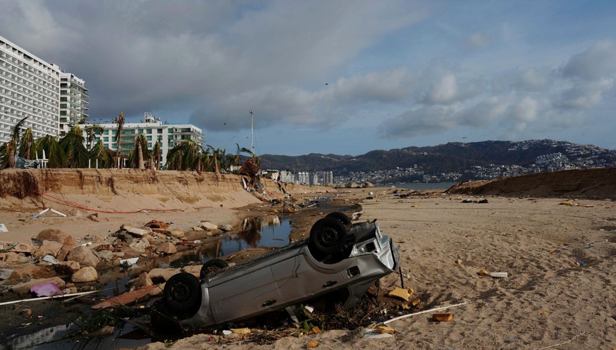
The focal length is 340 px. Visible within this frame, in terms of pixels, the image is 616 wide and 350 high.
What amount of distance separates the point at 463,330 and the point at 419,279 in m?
2.89

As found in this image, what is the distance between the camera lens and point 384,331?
4.90 metres

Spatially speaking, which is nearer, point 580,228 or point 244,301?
point 244,301

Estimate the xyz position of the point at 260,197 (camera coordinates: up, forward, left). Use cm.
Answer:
(-335, 5088, 729)

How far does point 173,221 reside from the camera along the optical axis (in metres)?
21.9

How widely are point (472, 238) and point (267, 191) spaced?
52.2 metres

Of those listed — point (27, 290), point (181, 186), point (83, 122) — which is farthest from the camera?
point (83, 122)

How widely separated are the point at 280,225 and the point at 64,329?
19.0 meters

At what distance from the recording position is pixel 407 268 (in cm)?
838

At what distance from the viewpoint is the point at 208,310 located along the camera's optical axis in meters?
5.66

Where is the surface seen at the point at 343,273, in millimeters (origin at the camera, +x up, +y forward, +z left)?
(-1525, 5211, -547)

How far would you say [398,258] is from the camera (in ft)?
19.0

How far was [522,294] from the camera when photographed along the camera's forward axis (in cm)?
604

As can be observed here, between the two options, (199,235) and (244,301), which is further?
(199,235)

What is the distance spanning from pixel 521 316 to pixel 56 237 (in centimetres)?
1577

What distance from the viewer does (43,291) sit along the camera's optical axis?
8.65 metres

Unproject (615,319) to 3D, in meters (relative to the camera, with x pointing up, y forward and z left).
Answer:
(-2.04, 4.72, -4.34)

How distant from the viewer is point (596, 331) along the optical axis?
4461 millimetres

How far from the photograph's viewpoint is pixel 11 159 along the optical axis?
25.2 meters

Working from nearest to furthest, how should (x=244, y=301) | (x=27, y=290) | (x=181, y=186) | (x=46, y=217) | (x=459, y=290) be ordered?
(x=244, y=301)
(x=459, y=290)
(x=27, y=290)
(x=46, y=217)
(x=181, y=186)

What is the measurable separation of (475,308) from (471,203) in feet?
77.0

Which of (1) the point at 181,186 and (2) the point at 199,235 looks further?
(1) the point at 181,186

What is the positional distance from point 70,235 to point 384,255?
1415 cm
